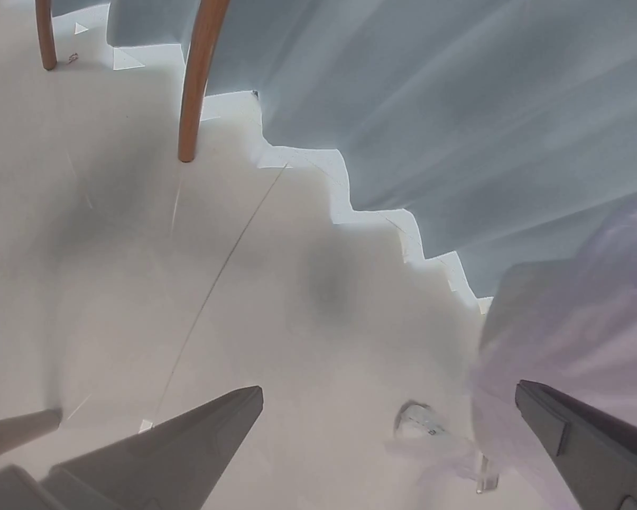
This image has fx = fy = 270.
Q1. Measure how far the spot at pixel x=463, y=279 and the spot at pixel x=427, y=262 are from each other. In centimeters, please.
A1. 15.8

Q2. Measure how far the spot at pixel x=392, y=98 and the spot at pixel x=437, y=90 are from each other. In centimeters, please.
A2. 8.2

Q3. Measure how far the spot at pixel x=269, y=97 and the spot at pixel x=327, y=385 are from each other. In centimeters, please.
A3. 48.0

